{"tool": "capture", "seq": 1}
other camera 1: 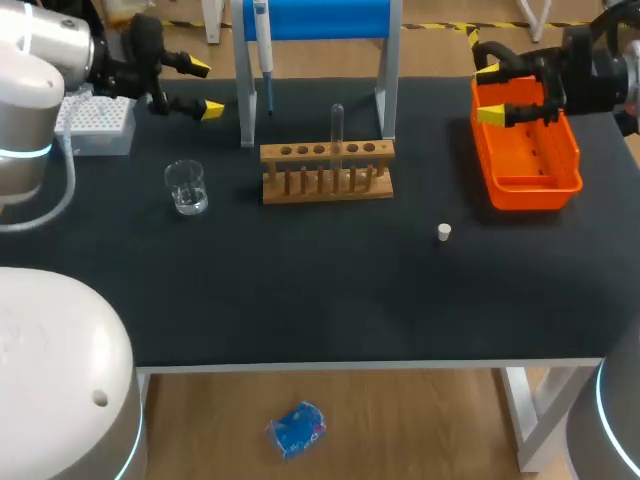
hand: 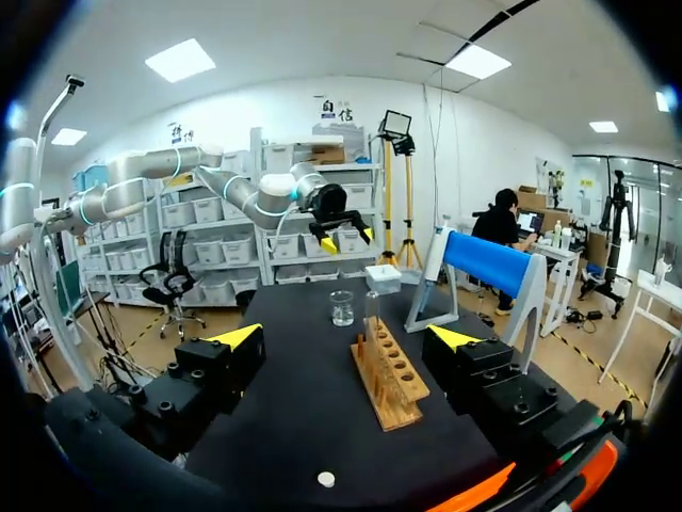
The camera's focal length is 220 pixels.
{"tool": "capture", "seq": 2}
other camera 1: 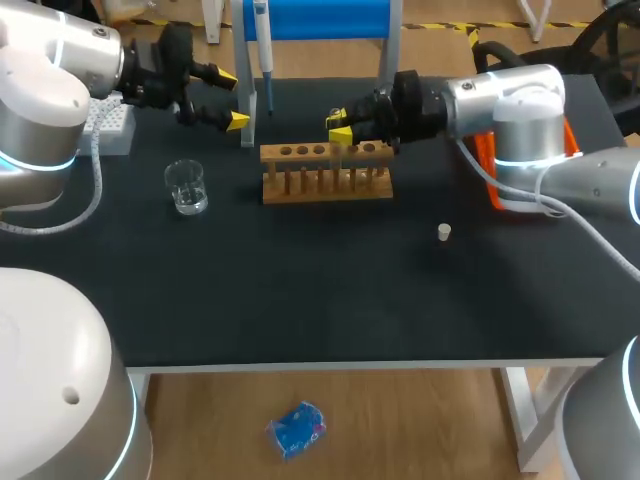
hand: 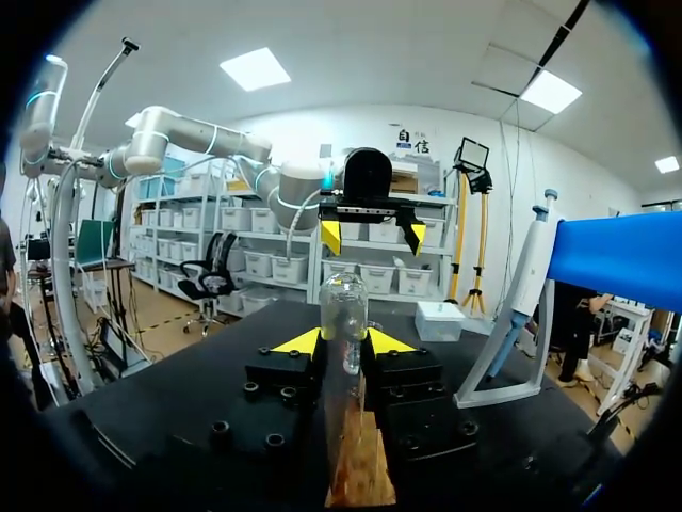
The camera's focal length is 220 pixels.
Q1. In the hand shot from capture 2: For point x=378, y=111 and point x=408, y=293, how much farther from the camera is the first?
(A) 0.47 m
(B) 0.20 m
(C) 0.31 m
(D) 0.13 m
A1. A

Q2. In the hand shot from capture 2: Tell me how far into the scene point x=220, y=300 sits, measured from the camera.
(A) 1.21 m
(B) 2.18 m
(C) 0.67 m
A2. B

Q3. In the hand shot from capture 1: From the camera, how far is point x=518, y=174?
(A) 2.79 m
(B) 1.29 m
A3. A

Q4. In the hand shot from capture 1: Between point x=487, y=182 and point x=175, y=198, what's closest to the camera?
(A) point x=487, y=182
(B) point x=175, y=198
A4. B

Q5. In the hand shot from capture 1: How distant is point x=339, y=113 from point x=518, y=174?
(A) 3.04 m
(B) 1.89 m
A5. A

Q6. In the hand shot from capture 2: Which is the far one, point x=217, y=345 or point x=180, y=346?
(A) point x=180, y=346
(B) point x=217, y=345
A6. A

